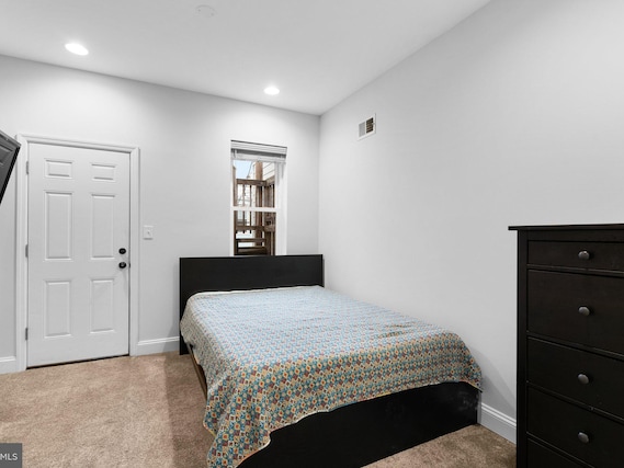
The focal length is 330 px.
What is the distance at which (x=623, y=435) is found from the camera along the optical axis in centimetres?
118

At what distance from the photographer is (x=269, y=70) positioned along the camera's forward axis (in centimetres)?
302

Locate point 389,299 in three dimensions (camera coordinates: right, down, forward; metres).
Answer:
(0.68, 0.58, 2.97)

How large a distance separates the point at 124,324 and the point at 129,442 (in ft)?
5.06

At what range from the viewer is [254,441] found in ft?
4.79

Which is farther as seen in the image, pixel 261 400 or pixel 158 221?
pixel 158 221

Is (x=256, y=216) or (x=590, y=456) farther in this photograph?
(x=256, y=216)

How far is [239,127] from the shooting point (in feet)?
12.0

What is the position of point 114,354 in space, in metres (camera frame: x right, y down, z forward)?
(-1.90, 1.16, 3.12)

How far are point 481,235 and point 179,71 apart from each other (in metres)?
2.88

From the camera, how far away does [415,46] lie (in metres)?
2.64

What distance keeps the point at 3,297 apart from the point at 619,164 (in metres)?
4.26

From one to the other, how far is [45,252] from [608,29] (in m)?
4.11

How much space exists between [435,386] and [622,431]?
36.0 inches

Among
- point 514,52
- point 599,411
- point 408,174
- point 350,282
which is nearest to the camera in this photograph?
point 599,411

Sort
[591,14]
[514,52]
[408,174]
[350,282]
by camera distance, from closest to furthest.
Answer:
[591,14]
[514,52]
[408,174]
[350,282]

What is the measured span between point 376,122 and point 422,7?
106 cm

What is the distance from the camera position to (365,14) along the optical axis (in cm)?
228

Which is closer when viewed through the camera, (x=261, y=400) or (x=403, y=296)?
(x=261, y=400)

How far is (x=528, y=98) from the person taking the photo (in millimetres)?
1957

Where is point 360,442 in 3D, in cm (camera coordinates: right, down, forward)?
(25, 108, 175)

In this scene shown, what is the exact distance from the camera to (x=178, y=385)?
2598mm

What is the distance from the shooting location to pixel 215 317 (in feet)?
8.18
